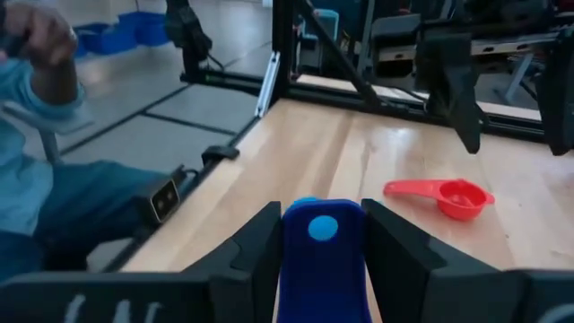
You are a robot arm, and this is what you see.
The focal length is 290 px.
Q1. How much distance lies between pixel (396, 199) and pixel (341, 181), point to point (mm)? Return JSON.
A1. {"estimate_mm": 83}

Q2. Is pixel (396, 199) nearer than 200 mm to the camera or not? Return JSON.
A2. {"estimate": false}

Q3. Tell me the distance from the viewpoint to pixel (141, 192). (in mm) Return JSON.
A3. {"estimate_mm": 335}

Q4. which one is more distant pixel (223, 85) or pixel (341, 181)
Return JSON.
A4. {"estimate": "pixel (223, 85)"}

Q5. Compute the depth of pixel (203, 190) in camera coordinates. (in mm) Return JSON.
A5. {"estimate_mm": 416}

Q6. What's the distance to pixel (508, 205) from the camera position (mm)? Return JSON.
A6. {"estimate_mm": 408}

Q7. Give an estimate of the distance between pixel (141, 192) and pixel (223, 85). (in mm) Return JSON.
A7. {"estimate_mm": 460}

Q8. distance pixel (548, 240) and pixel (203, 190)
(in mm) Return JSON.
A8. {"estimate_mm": 451}

